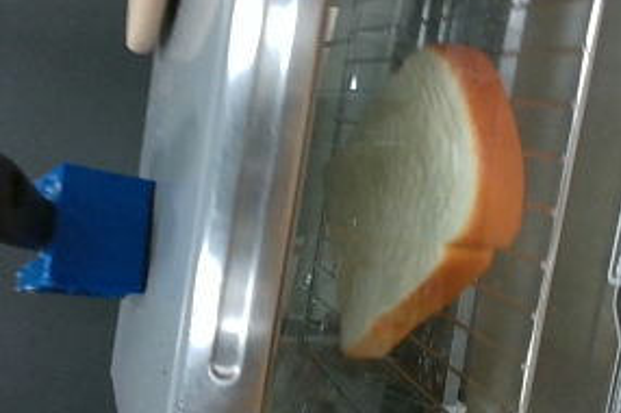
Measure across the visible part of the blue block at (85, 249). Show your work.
Physical size ≈ 5.0 cm
Endpoints: (79, 294), (97, 171)
Apparent size = √((97 − 79)² + (294 − 171)²) = 124 px
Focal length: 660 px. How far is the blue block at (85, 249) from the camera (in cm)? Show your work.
Depth = focal length × physical size / apparent size = 660 × 5.0 / 124 = 26.6 cm
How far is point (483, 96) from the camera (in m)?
0.25
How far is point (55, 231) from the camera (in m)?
0.26
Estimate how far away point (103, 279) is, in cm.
27.2
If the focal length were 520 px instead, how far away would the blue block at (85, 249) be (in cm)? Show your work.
Depth = focal length × physical size / apparent size = 520 × 5.0 / 124 = 21.0 cm
